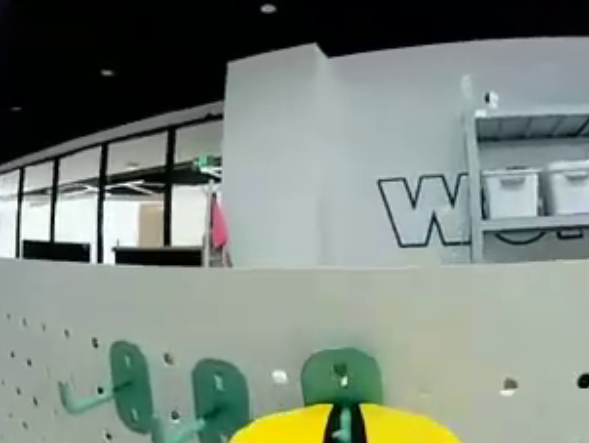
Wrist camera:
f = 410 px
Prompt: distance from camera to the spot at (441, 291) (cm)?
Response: It's about 12.0 cm away.

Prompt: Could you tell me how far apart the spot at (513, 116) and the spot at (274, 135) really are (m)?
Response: About 1.563 m.

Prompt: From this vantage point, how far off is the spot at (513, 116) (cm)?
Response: Approximately 182.1 cm.

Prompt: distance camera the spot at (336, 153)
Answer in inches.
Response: That's 107.6 in.

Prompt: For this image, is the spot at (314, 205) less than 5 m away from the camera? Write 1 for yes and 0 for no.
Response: 1

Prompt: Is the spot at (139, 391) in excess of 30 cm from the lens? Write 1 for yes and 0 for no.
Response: 0

